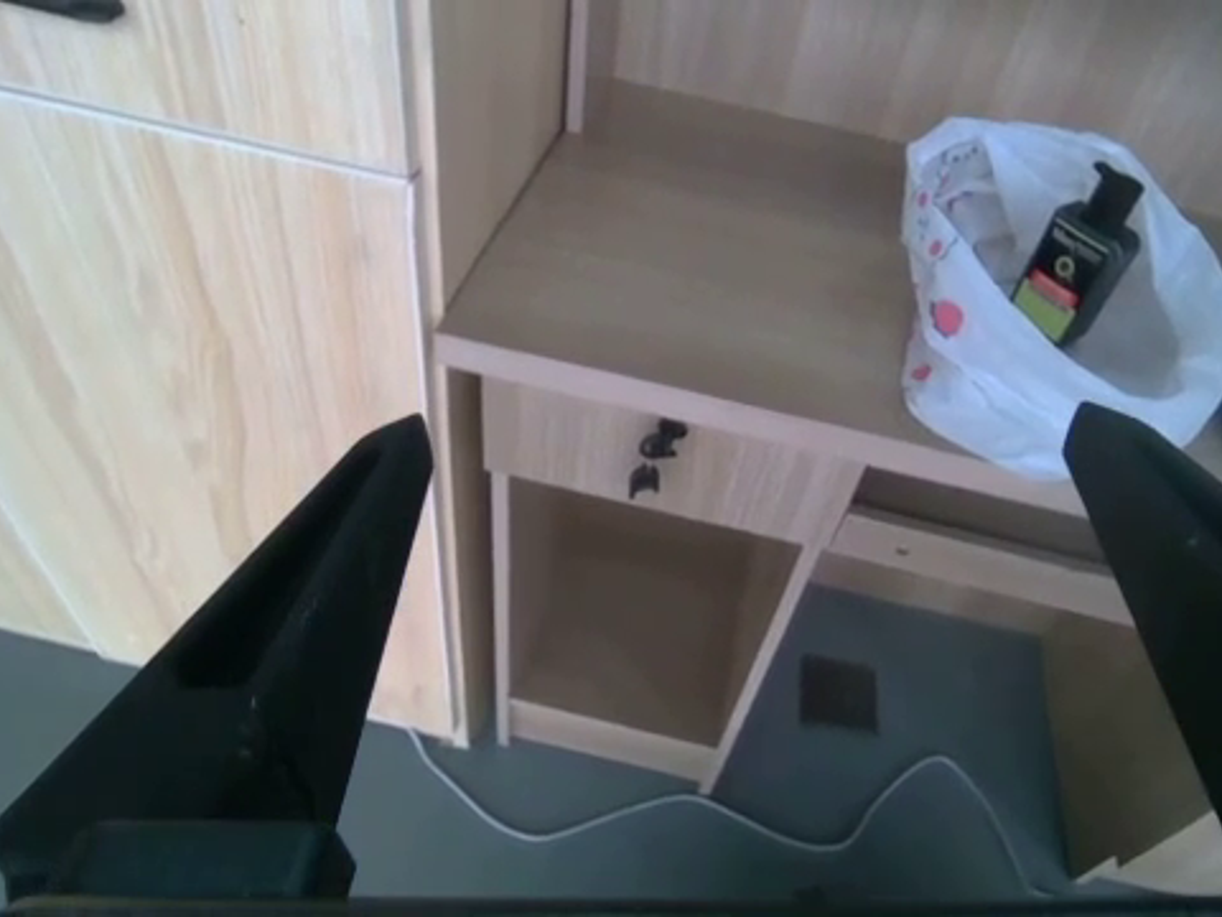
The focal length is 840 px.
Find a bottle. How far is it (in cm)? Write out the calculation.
Location: (1088, 245)
Opposite edges: (1046, 231), (1120, 277)
Apparent span = sqrt((1120 - 1046)^2 + (277 - 231)^2) = 87 px
Physical span ≈ 5.7 cm
Distance = focal length * physical span / apparent span = 840 * 5.7 / 87 = 55.0 cm
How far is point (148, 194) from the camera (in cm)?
47.6
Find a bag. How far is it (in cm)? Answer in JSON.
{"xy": [999, 385], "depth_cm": 48.6}
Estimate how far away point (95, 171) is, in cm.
47.0
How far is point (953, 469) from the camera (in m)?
0.52
